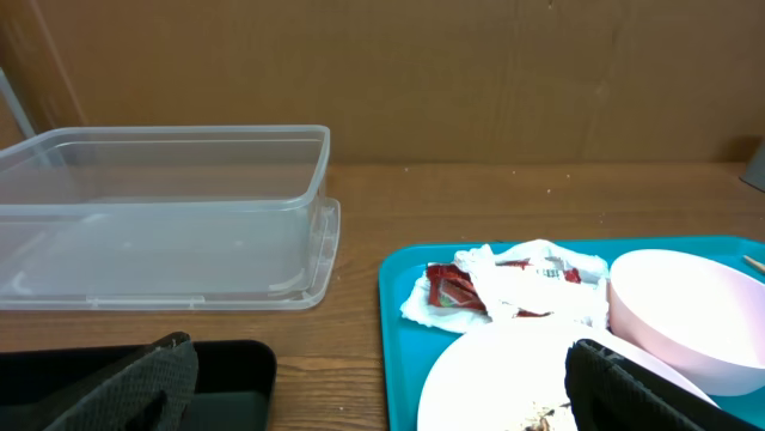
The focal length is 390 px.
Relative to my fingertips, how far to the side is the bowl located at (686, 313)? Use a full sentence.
The left-right offset of the bowl located at (686, 313) with respect to the end effector is 9.9 in to the right.
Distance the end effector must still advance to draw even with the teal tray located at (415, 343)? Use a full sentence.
The remaining forward travel before the fingers are even with the teal tray is 6.2 in.
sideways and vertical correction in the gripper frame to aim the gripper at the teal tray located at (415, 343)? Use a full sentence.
Aligning the claw with the teal tray located at (415, 343) in the gripper frame takes 1.0 in to the right and 5.9 in down.
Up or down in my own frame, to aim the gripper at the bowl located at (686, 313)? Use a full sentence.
In the end effector's frame, the vertical direction toward the bowl located at (686, 313) is down.
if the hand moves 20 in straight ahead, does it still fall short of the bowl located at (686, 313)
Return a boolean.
False
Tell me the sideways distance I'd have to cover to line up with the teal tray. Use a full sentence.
Relative to the jaws, the side-to-side position of the teal tray is 1.0 in to the right.
